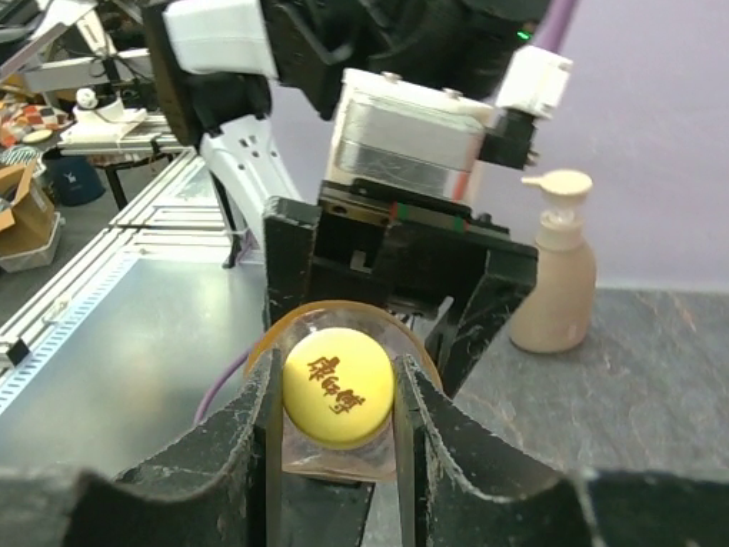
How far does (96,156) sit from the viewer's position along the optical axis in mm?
1407

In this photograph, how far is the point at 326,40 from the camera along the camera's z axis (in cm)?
29.2

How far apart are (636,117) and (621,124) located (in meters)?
0.02

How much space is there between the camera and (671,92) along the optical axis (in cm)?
64.5

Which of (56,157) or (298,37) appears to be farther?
(56,157)

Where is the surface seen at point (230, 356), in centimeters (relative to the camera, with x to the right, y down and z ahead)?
(-16.8, 10.4, 69.5)

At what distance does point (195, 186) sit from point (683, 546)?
1145 millimetres

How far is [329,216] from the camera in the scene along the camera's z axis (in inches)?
9.44

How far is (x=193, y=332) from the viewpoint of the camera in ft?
2.43

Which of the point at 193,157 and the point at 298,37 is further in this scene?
the point at 193,157

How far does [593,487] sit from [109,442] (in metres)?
0.67

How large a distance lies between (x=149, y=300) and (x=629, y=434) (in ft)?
2.12

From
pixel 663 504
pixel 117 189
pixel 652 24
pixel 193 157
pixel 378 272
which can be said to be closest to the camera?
pixel 663 504

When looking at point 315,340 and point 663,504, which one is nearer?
point 663,504

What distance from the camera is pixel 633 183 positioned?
716 mm

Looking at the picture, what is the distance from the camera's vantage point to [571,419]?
0.57 m

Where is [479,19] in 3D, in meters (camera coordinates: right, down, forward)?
(0.043, -0.096, 0.216)

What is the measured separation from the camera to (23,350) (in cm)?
73.2

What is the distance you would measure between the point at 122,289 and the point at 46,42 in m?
0.38

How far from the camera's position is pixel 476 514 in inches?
1.79

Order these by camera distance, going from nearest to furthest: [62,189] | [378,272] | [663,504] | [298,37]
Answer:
[663,504]
[378,272]
[298,37]
[62,189]

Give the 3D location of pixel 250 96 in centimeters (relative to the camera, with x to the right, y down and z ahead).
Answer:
(-10.3, -16.0, 51.1)

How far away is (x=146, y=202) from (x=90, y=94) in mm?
374
